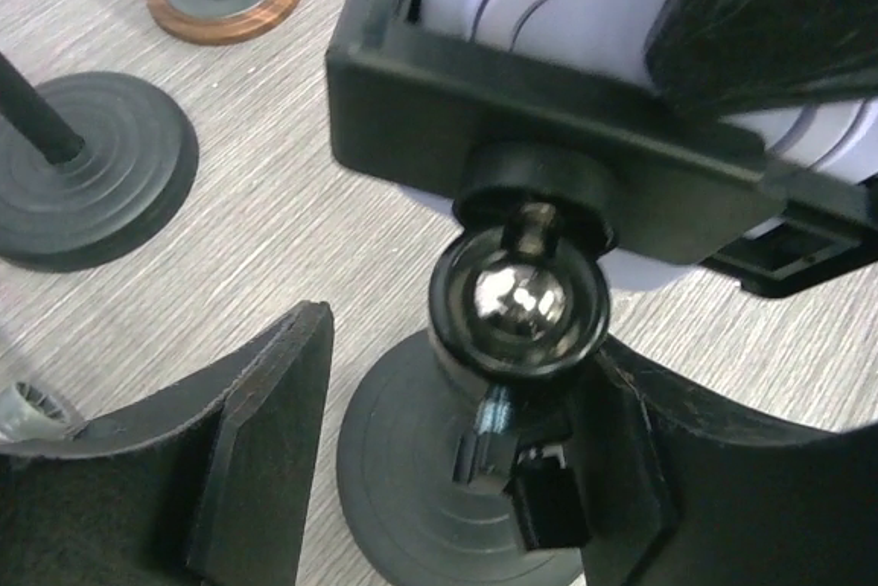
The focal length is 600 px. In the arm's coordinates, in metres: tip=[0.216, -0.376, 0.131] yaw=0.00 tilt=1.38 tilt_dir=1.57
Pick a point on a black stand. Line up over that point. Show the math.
Black stand: pixel (81, 166)
Where the gripper would land: (439, 320)
Gap right in the picture ≈ -0.173 m
Gap up in the picture ≈ 0.114 m
Picture right, in the arm's axes = (cos(yaw), sin(yaw)) = (cos(0.00), sin(0.00)) = (1.000, 0.000)
Picture up, in the arm's axes = (-sin(yaw), cos(yaw)) = (0.000, 1.000)
Move = gap right * picture right + gap up * picture up = -0.173 * (1.000, 0.000) + 0.114 * (0.000, 1.000) = (-0.173, 0.114) m
Target = tip + move = (0.216, -0.376) + (-0.173, 0.114) = (0.043, -0.262) m
Distance to move = sqrt((-0.173)^2 + 0.114^2) = 0.207 m
Lined up before the move (within 0.02 m)? 0.207 >= 0.02, so no
